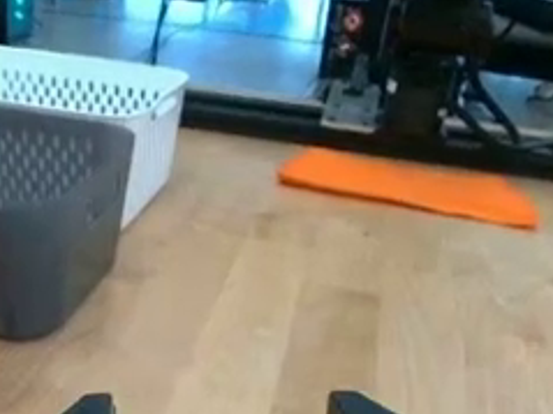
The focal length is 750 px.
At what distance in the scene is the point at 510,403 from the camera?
382 millimetres

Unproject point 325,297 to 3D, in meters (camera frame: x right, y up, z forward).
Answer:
(0.027, -0.055, 0.459)

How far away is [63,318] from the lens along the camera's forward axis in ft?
1.258

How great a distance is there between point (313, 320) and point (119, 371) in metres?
0.123

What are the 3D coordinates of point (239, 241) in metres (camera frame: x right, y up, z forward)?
(-0.027, -0.024, 0.518)

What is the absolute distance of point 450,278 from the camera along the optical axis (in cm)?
50.7

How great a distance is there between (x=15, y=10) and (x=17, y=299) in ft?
15.851

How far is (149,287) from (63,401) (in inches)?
4.73

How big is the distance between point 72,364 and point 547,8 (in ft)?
2.934

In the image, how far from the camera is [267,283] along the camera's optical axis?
0.465 metres

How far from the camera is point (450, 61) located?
0.718 meters

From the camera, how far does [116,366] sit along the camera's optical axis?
1.180 ft

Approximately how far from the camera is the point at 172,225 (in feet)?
1.736

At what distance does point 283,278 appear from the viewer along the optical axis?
475 mm

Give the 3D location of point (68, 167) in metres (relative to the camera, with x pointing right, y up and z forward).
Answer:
(-0.134, 0.025, 0.469)

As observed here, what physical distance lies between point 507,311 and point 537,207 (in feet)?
0.659

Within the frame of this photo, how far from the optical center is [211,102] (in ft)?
2.569

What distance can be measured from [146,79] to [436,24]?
0.263 meters
